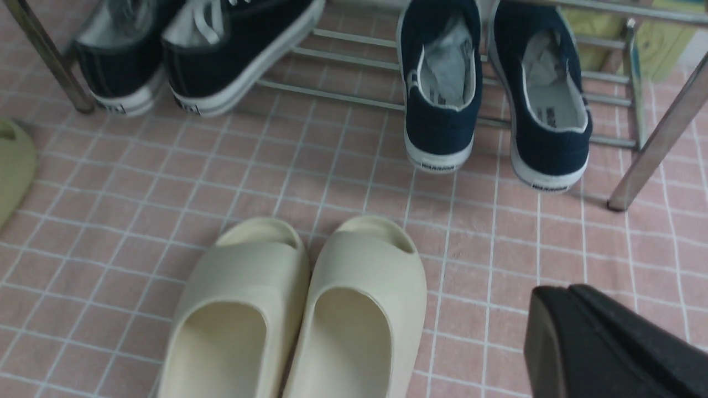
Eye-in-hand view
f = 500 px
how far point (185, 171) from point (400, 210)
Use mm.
~273 mm
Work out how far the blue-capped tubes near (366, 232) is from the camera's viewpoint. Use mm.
Not in the image
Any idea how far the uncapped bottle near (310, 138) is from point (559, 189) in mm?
Not found
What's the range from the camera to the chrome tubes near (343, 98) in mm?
~689 mm
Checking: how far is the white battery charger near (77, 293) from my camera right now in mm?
Not in view
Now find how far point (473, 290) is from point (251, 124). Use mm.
~362 mm
